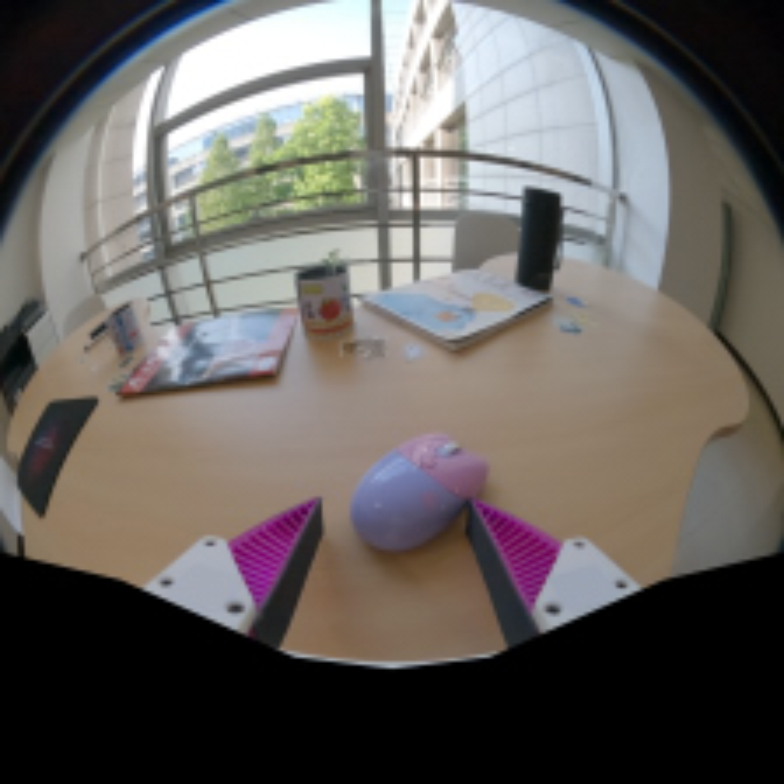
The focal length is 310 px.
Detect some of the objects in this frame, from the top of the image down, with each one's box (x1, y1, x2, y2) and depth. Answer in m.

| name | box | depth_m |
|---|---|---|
| black cylindrical speaker | [514, 189, 564, 290] | 0.452 |
| gray chair | [452, 210, 518, 270] | 1.173 |
| pen cup | [294, 266, 354, 336] | 0.362 |
| white book | [364, 270, 553, 350] | 0.436 |
| red magazine | [119, 308, 298, 396] | 0.387 |
| purple computer mouse | [350, 434, 490, 550] | 0.163 |

